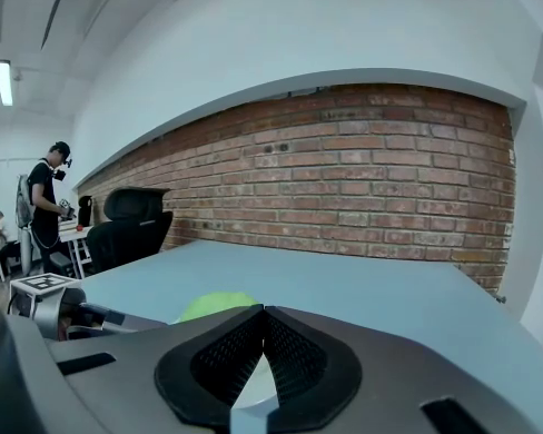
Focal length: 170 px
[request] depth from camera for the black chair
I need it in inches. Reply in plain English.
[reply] That's 23.4 in.
